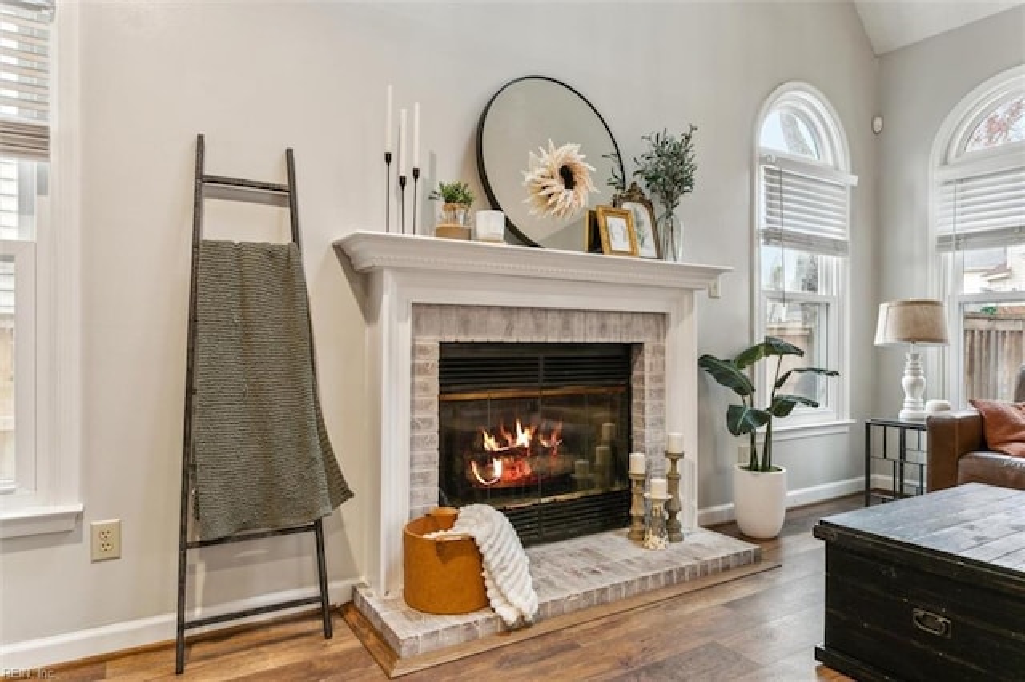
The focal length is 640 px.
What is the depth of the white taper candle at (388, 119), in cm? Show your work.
Edges: (390, 84), (388, 154)
True size ≈ 27.1 cm
Size in pixels = √((390 - 388)² + (154 - 84)²) = 70 px
Depth = focal length × true size / size in pixels = 640 × 27.1 / 70 = 247.8 cm
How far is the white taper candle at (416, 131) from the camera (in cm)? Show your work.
Edges: (416, 102), (416, 168)
True size ≈ 25.4 cm
Size in pixels = 168 - 102 = 66 px
Depth = focal length × true size / size in pixels = 640 × 25.4 / 66 = 246.3 cm
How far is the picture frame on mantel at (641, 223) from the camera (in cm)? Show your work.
Edges: (624, 188), (660, 257)
True size ≈ 37.3 cm
Size in pixels = √((660 - 624)² + (257 - 188)²) = 78 px
Depth = focal length × true size / size in pixels = 640 × 37.3 / 78 = 306.1 cm
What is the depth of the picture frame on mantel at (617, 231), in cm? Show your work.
Edges: (612, 207), (621, 255)
True size ≈ 22.6 cm
Size in pixels = √((621 - 612)² + (255 - 207)²) = 49 px
Depth = focal length × true size / size in pixels = 640 × 22.6 / 49 = 295.2 cm
